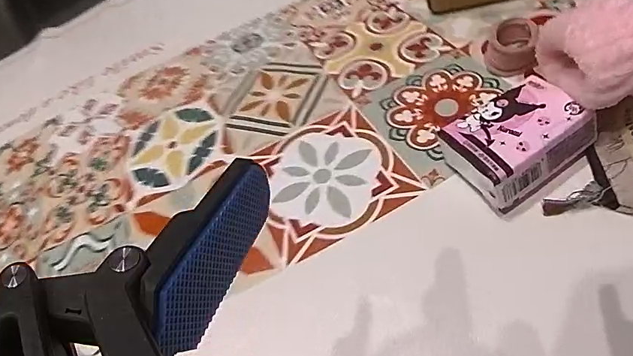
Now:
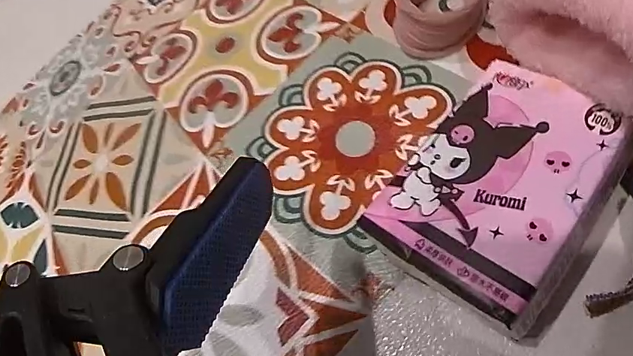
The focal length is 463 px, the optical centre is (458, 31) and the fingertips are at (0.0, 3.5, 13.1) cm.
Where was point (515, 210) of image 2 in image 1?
[515, 136]
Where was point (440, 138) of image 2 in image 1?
[490, 103]
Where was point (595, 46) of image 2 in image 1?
[576, 70]
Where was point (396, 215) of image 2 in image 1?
[458, 130]
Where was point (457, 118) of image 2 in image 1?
[501, 96]
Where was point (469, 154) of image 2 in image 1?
[502, 111]
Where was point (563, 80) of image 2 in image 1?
[561, 88]
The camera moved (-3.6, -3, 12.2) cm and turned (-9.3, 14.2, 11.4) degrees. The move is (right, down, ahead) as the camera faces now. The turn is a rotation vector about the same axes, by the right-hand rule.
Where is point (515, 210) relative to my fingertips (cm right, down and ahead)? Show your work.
In image 1: (515, 136)
Lens distortion: small
With the camera's turn undone = (515, 136) rotated by (9.3, -14.2, -11.4) degrees = (412, 57)
Disparity in y = 57 - 210 = -153 px
Pixels from centre = 57 - 31 = 26 px
Depth = (focal length · move down - pixels from centre · move ahead) / disparity = (463 · (-3) - 26 · 12.2) / (-153) = (-1389 - 317.2) / (-153) = -1706.2 / (-153) = 11.2 cm
Right of the camera ≈ 1.4 cm
Down from the camera ≈ 4.6 cm
From the fingertips = (right, down, depth) - fingertips = (1.4, 4.6, 11.2) - (0.0, 3.5, 13.1) = (1.4, 1.1, -1.9) cm
Would the fingertips close on that exact spot? yes
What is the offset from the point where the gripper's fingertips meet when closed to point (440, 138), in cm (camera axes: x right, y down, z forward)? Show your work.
In image 1: (490, 103)
Lens distortion: small
With the camera's turn undone = (490, 103) rotated by (9.3, -14.2, -11.4) degrees = (381, 32)
Disparity in y = 32 - 138 = -106 px
Pixels from centre = 32 - 31 = 1 px
Depth = (focal length · move down - pixels from centre · move ahead) / disparity = (463 · (-3) - 1 · 12.2) / (-106) = (-1389 - 12.2) / (-106) = -1401.2 / (-106) = 13.2 cm
Right of the camera = (x - centre x) · depth / focal length = (440 - 458) · 13.2 / 463 = -0.5 cm
Down from the camera = (y - centre y) · depth / focal length = (138 - 31) · 13.2 / 463 = 3.1 cm
From the fingertips = (right, down, depth) - fingertips = (-0.5, 3.1, 13.2) - (0.0, 3.5, 13.1) = (-0.5, -0.4, 0.1) cm
Would the fingertips close on that exact spot? yes
